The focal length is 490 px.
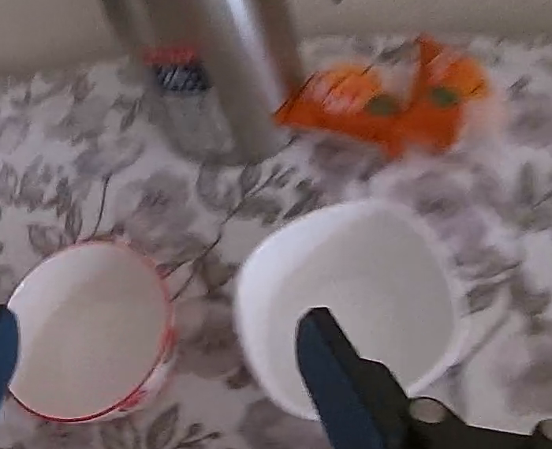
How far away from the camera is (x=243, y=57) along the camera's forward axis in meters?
0.30

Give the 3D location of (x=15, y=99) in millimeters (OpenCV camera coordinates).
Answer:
(-296, -144, 485)

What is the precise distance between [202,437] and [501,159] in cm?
27.5

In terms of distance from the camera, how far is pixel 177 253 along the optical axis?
342 mm

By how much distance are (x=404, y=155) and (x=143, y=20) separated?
0.672ft

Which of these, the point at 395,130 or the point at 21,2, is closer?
the point at 395,130

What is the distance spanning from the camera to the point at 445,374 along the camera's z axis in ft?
0.88

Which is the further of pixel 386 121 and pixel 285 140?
pixel 285 140

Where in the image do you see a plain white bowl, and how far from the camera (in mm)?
(348, 297), 298 mm

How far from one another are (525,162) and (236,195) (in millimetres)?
221

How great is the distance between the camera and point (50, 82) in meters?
0.49

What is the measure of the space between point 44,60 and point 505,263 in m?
0.53

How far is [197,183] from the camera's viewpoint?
37.3cm

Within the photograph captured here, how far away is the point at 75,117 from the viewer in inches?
17.50

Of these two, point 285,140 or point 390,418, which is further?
point 285,140

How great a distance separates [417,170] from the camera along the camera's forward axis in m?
0.34

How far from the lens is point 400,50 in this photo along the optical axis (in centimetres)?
40.9

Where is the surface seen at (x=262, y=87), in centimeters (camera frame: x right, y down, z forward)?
(-0.8, -9.3, 32.5)
